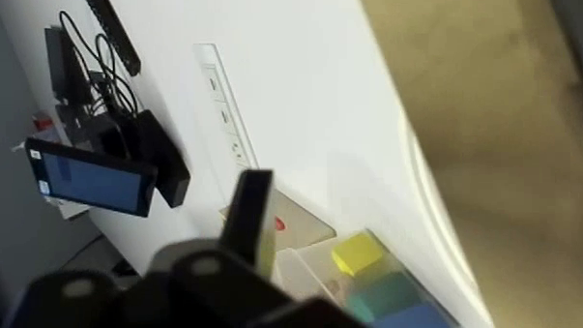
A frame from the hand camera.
Which sits closer to the camera, pixel (114, 129) or pixel (218, 129), in this frame?
=> Pixel (218, 129)
Estimate how far from the lens pixel (131, 109) is. Round it. Spell it out.
=> One hundred twenty-four centimetres
what is distance of pixel (14, 29) to the camera
Round it. Spell it out.
=> Two hundred seventy-three centimetres
depth check: pixel (93, 66) vs pixel (441, 248), which is farther
=> Pixel (93, 66)
distance pixel (218, 129) and pixel (14, 29)
Round it. Spell it out.
=> Two hundred seventeen centimetres
Work out how far pixel (32, 40) is from the camera's viewpoint. Round it. Spell it out.
=> Two hundred thirty-four centimetres
